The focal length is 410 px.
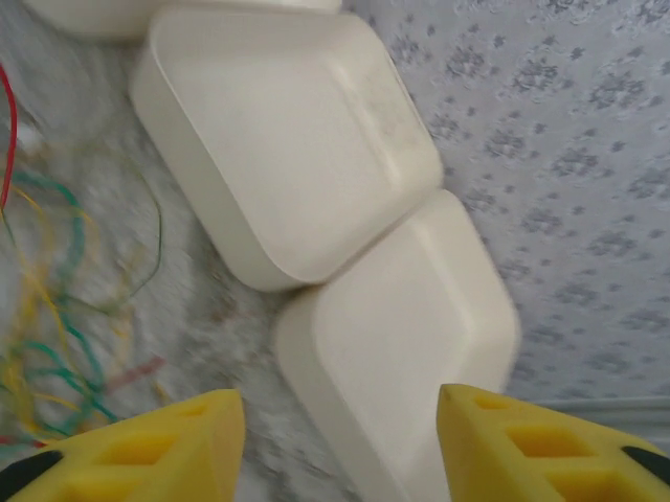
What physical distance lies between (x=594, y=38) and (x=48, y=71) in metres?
0.53

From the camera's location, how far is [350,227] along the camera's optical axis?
1.654 feet

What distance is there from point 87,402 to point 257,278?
0.15 metres

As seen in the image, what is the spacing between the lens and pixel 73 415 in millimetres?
267

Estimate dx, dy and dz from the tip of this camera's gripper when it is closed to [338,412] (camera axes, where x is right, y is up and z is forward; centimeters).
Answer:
(0.1, -10.1, 25.1)

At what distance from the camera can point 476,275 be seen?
24.20 inches

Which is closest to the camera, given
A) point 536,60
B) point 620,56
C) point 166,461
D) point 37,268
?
point 166,461

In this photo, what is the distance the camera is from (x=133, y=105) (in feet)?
1.15

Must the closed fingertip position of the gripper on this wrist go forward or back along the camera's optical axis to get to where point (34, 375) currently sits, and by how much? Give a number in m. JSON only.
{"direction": "forward", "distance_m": 0.165}

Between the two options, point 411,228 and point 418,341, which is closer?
point 418,341

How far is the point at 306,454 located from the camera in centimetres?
38.0

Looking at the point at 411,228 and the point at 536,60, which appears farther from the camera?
the point at 411,228

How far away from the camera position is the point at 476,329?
0.64 m

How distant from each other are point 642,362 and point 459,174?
0.36m

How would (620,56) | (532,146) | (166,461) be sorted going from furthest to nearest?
(532,146), (620,56), (166,461)

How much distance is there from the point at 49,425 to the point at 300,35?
458 millimetres

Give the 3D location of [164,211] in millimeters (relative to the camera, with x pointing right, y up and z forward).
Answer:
(-149, 34, 353)

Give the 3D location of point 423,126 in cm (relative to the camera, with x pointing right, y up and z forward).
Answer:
(12.3, 17.8, 57.9)

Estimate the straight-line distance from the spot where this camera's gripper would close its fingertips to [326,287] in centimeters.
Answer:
26.0

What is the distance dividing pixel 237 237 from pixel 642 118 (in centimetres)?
45.3

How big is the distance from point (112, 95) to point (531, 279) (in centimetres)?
56.2

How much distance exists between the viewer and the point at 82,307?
0.29 m

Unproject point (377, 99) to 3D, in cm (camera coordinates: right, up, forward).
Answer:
(5.9, 22.0, 59.2)

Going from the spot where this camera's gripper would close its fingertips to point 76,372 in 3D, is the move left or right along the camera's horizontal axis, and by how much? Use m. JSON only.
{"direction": "left", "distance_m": 0.177}

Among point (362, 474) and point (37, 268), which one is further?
point (362, 474)

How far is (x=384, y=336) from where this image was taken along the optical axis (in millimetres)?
501

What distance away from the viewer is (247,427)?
0.35 meters
